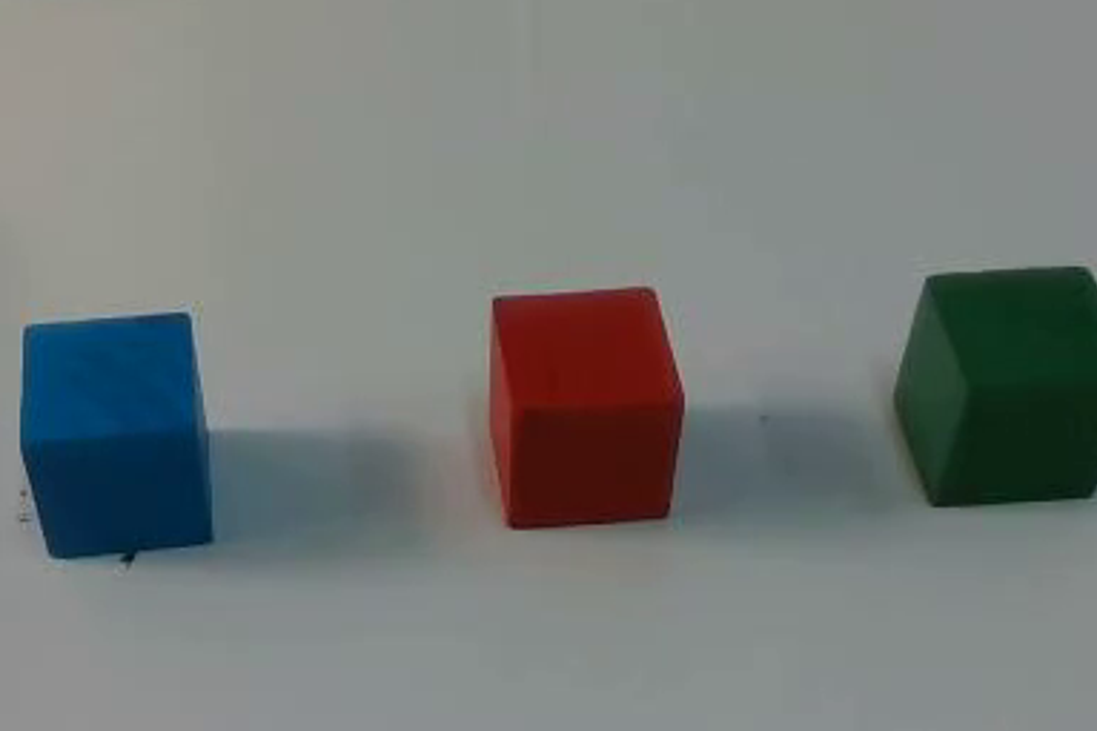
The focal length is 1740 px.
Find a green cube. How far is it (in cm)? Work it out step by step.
Position in the image: (1018, 385)
Opposite edges: (1010, 272), (1023, 503)
Apparent span = sqrt((1023 - 1010)**2 + (503 - 272)**2) = 231 px
Physical span ~ 6.6 cm
Distance = focal length * physical span / apparent span = 1740 * 6.6 / 231 = 49.7 cm
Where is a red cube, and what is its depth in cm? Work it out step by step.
Position in the image: (585, 405)
Opposite edges: (578, 291), (594, 522)
Apparent span = sqrt((594 - 578)**2 + (522 - 291)**2) = 232 px
Physical span ~ 6.6 cm
Distance = focal length * physical span / apparent span = 1740 * 6.6 / 232 = 49.5 cm
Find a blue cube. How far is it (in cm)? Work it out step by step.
Position in the image: (116, 431)
Opposite edges: (104, 320), (124, 557)
Apparent span = sqrt((124 - 104)**2 + (557 - 320)**2) = 238 px
Physical span ~ 6.8 cm
Distance = focal length * physical span / apparent span = 1740 * 6.8 / 238 = 49.7 cm
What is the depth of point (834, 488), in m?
0.517
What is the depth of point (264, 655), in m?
0.482
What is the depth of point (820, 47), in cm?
67.1
